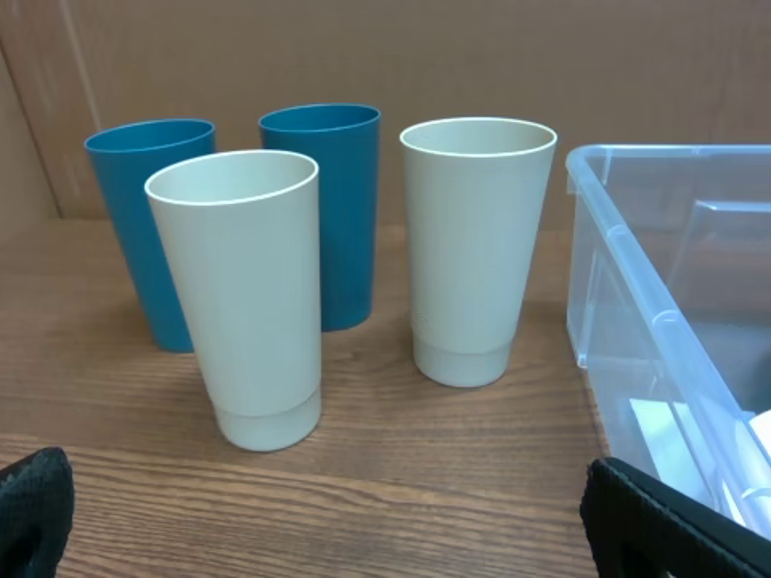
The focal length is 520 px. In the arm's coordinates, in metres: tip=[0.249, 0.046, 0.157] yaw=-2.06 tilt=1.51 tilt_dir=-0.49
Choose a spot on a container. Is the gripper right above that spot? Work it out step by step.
Container: pixel (707, 233)
Where the gripper would land: below the picture
Error right in the picture ≈ 0.274 m
Error up in the picture ≈ 0.286 m
Picture right, in the arm's axes = (cos(yaw), sin(yaw)) = (cos(-2.06), sin(-2.06)) = (-0.470, -0.883)
Picture up, in the arm's axes = (-sin(yaw), cos(yaw)) = (0.883, -0.470)
Move = error right × picture right + error up × picture up = 0.274 × (-0.470, -0.883) + 0.286 × (0.883, -0.470) = (0.124, -0.376) m
Target = tip + move = (0.249, 0.046) + (0.124, -0.376) = (0.373, -0.330) m
Distance to move = √(0.124² + (-0.376)²) = 0.396 m
Lined up (within 0.02 m)? 0.396 ≥ 0.02, so no
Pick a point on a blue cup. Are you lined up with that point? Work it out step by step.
Blue cup: pixel (301, 135)
Where the gripper would land: below the picture
Error right in the picture ≈ -0.021 m
Error up in the picture ≈ 0.288 m
Picture right, in the arm's axes = (cos(yaw), sin(yaw)) = (cos(-2.06), sin(-2.06)) = (-0.470, -0.883)
Picture up, in the arm's axes = (-sin(yaw), cos(yaw)) = (0.883, -0.470)
Move = error right × picture right + error up × picture up = -0.021 × (-0.470, -0.883) + 0.288 × (0.883, -0.470) = (0.264, -0.117) m
Target = tip + move = (0.249, 0.046) + (0.264, -0.117) = (0.513, -0.071) m
Distance to move = √(0.264² + (-0.117)²) = 0.289 m
Lined up (within 0.02 m)? 0.289 ≥ 0.02, so no
